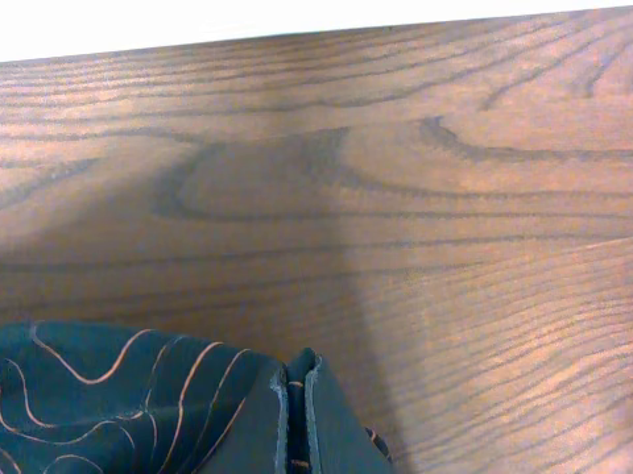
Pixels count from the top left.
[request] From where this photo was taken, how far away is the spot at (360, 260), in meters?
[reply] 0.258 m
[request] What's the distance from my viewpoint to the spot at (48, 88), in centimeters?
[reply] 23.5 cm
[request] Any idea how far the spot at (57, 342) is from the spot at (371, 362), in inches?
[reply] 6.9 in
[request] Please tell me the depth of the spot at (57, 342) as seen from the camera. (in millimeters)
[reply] 220 mm
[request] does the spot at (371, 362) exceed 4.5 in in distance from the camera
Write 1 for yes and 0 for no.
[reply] 1
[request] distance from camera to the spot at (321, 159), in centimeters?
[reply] 25.9 cm
